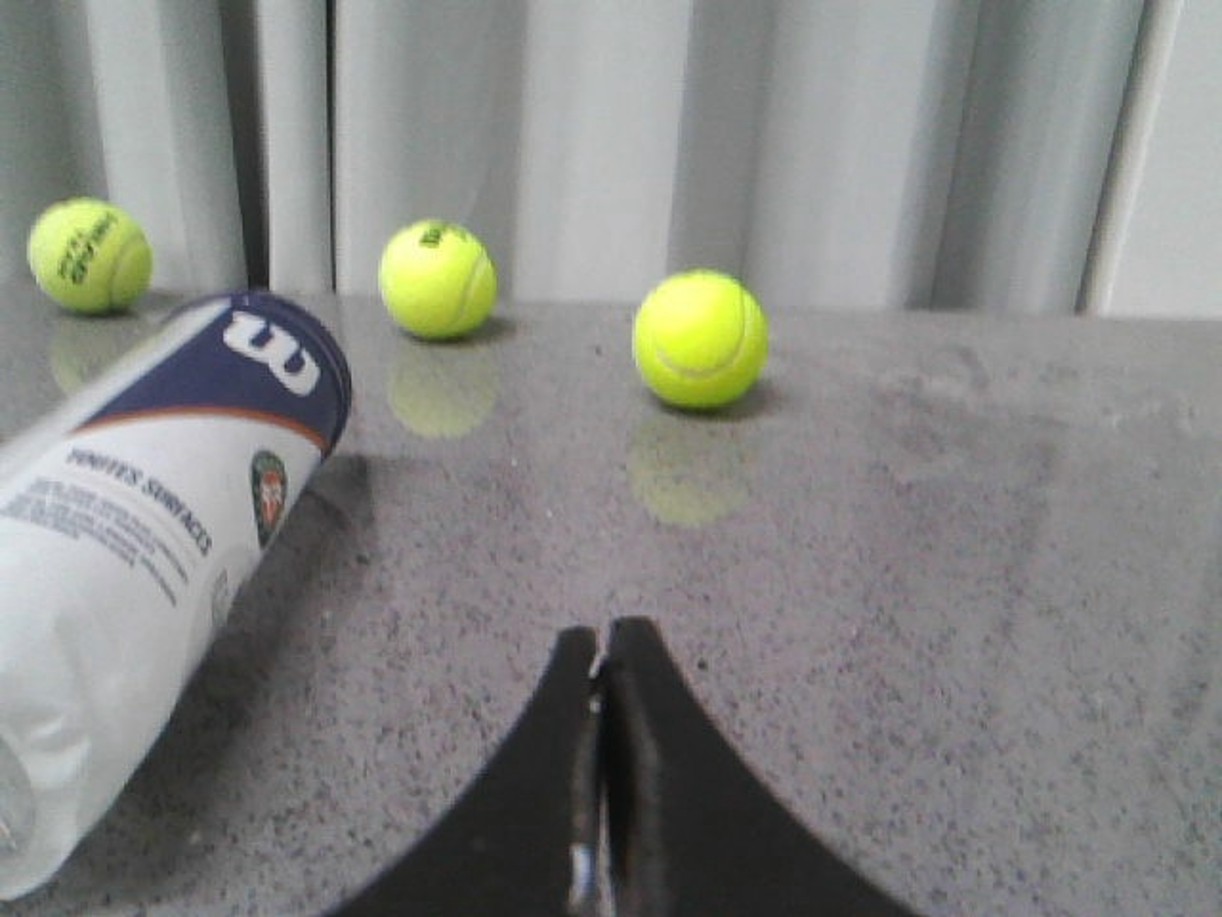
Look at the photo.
Question: Before I pick it up, is the Wilson yellow-green tennis ball at x=701, y=325 wider than 3 cm?
Answer: Yes

Question: Quick one: depth of the Wilson yellow-green tennis ball at x=701, y=325? Answer in centimetres. Tell me briefly.
Answer: About 44.0 cm.

